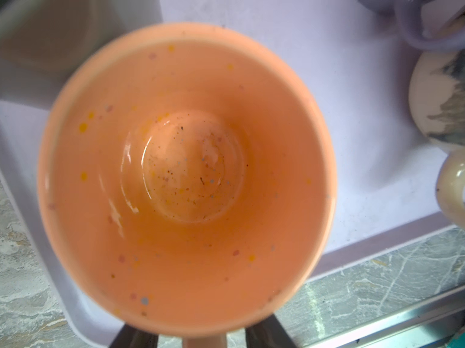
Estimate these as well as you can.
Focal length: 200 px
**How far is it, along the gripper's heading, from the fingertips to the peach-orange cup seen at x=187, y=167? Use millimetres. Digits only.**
55

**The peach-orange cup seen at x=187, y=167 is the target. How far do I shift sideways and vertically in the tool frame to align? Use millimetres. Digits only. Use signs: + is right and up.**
[-8, 36]

